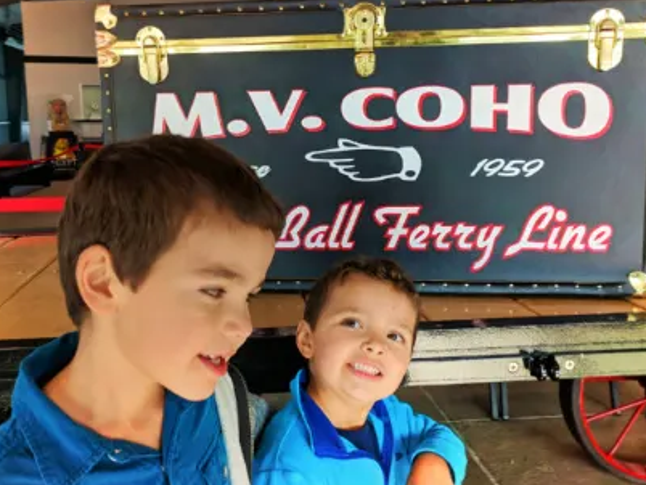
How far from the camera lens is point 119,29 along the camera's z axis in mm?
1569

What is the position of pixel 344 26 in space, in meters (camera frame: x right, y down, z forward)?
(0.05, -0.50, 1.56)

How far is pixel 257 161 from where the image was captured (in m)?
1.63

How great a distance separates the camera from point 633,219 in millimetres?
1645

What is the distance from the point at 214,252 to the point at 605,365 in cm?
105

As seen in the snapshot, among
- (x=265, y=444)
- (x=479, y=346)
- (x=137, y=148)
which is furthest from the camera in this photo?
(x=479, y=346)

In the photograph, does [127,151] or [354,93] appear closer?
[127,151]

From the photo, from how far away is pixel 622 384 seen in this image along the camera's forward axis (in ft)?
13.3

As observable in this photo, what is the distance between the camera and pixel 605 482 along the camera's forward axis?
2928 mm

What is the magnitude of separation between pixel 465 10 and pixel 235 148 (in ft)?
2.03

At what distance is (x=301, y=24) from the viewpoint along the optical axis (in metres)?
1.57

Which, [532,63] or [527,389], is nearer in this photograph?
[532,63]

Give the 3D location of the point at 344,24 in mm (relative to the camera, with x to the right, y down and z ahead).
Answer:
(49, -504, 1562)

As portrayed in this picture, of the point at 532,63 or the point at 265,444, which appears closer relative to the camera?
the point at 265,444

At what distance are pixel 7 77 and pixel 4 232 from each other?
1858 cm

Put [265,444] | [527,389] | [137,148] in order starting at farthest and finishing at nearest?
[527,389] > [265,444] > [137,148]

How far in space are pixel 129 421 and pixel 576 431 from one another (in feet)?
7.88

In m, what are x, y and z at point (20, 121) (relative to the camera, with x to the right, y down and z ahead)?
(-9.00, -3.61, 19.41)

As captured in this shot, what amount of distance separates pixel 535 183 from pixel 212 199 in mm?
995

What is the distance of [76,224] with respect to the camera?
872 millimetres

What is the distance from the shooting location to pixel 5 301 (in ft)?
5.38

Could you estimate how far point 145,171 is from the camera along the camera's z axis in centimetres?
87

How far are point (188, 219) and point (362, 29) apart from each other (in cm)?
87
